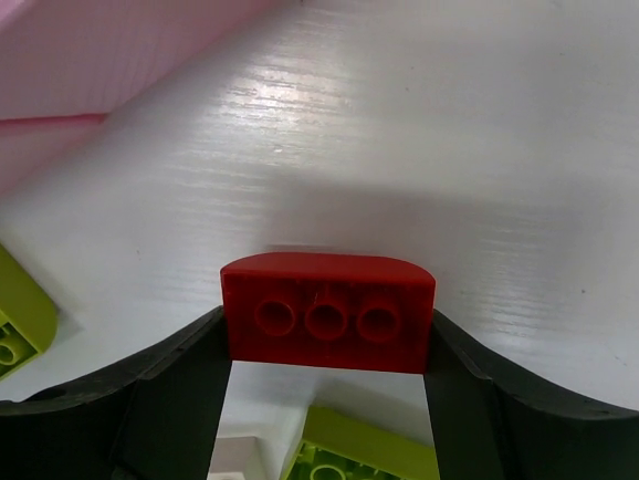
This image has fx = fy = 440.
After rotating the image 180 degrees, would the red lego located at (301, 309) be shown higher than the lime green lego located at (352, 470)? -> No
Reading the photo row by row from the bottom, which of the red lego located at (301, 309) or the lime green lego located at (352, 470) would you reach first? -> The lime green lego
